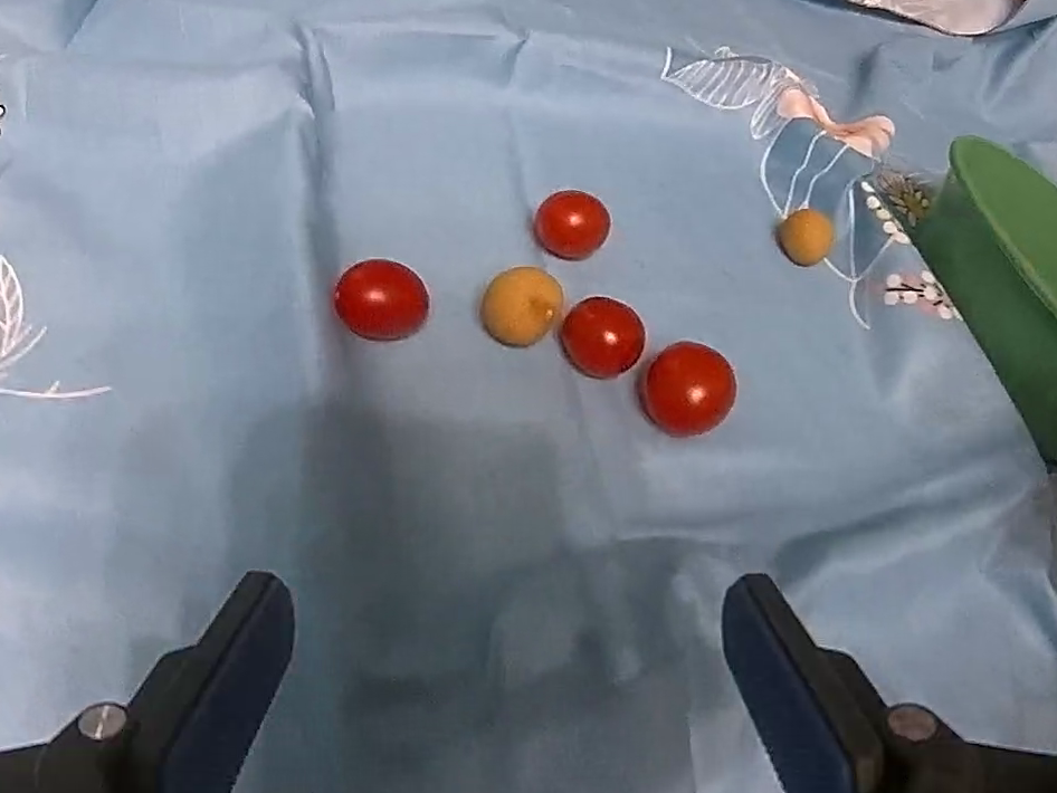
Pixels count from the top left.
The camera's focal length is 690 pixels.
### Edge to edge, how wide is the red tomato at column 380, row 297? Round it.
About 3cm

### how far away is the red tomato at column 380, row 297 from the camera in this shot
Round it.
About 21cm

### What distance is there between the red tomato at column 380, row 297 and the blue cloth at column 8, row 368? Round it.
About 13cm

